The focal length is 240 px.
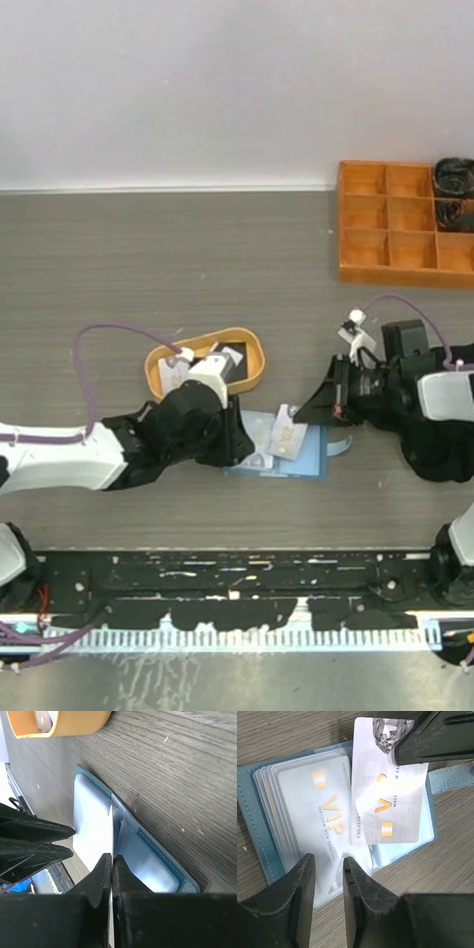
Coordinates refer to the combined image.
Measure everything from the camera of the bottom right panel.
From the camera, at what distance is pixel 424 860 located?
238mm

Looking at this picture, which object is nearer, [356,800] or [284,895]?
[284,895]

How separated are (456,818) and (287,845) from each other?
18.6 centimetres

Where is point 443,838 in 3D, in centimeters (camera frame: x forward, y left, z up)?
(25.0, -8.8, -0.9)

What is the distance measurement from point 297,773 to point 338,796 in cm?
3.2

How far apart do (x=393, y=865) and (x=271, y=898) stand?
15.2cm

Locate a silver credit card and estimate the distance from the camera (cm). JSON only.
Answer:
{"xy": [391, 808], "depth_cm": 17.4}

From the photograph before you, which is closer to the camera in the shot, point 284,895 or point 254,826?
point 284,895

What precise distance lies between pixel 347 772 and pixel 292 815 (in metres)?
0.049

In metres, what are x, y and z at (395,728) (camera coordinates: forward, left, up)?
(0.160, -0.026, 0.066)

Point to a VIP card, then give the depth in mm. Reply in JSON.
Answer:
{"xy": [318, 808], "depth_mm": 152}

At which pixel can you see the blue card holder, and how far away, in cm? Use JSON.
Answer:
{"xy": [246, 797], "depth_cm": 13.5}

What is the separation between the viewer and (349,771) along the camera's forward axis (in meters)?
0.165

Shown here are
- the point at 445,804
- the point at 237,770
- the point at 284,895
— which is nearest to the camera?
the point at 284,895

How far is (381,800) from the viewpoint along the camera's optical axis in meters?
0.171

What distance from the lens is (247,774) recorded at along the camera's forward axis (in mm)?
135

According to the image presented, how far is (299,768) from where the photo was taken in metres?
0.143

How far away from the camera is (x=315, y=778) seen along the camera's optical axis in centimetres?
15.0

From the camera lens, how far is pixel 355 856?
0.565ft

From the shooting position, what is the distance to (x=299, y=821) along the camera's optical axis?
0.477 ft
